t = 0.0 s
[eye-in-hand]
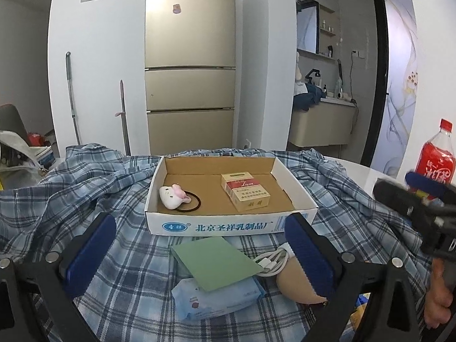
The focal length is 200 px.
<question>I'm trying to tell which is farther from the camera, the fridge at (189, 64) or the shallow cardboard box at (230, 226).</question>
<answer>the fridge</answer>
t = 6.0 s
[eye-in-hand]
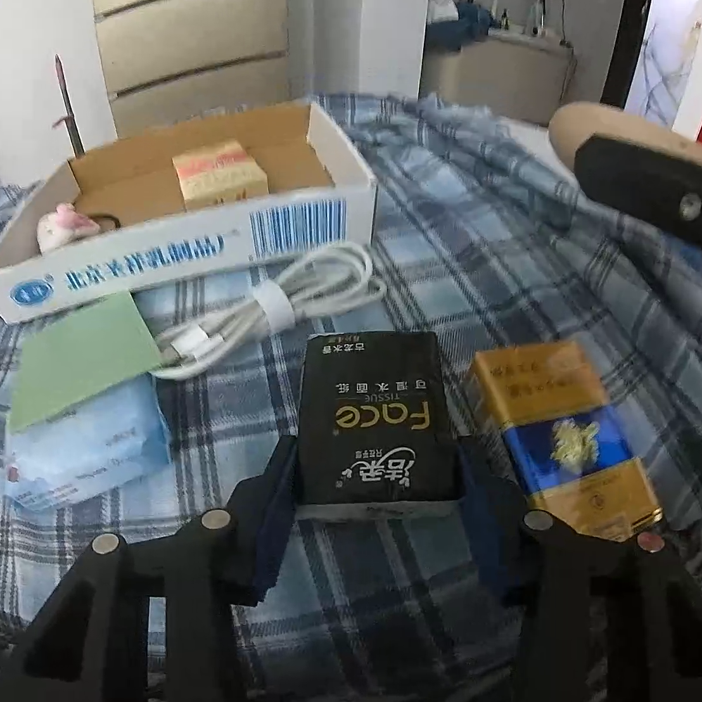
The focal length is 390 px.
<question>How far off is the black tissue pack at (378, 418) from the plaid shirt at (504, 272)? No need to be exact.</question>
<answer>~129 mm</answer>
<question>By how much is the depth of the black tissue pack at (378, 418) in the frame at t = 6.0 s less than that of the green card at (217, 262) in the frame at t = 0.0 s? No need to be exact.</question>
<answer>84 mm</answer>
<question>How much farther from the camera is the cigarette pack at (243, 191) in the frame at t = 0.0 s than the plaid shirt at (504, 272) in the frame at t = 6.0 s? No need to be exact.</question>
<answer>122 mm</answer>
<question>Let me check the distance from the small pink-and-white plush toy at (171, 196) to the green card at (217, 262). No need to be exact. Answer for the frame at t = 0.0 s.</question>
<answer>~135 mm</answer>
